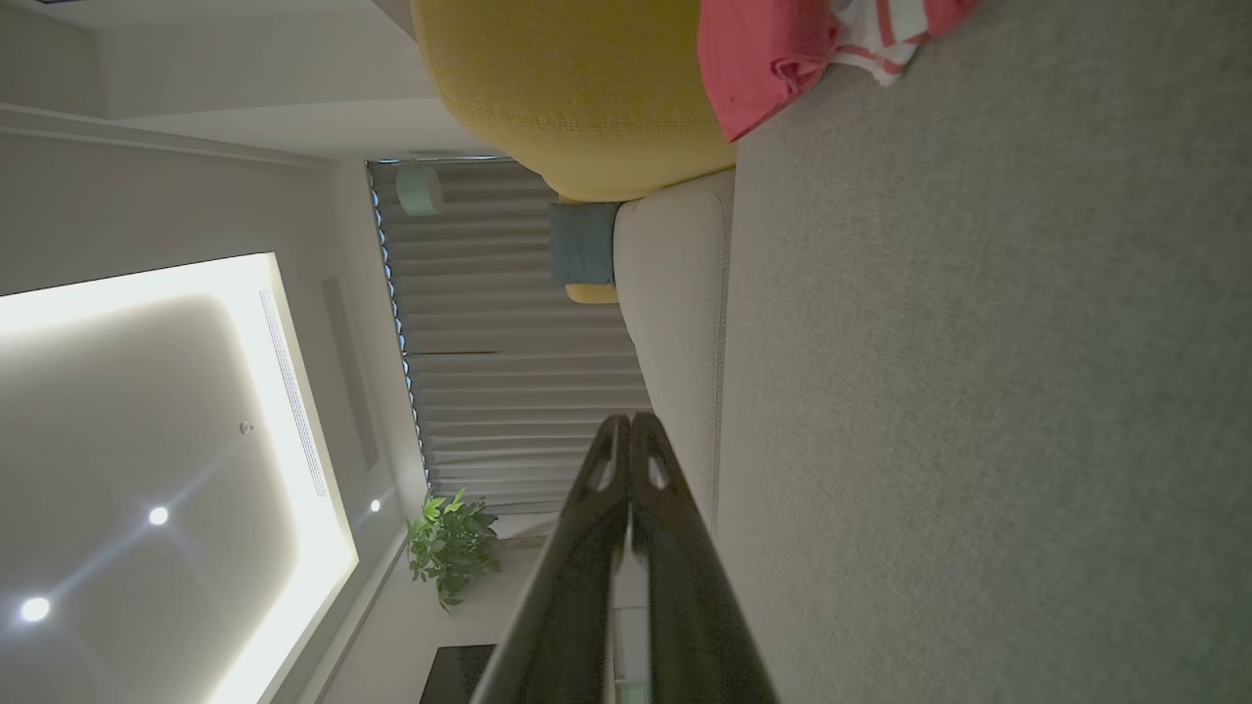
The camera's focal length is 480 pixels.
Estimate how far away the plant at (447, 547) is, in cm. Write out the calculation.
Actual span ~ 73.2 cm
Endpoints: (413, 577), (486, 513)
Span in the image = sqrt((486 - 413)**2 + (577 - 513)**2) = 97 px
Depth = focal length * actual span / span in the image = 480 * 73.2 / 97 = 362.2 cm
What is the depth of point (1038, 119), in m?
0.117
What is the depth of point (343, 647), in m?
3.047
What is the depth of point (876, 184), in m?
0.182
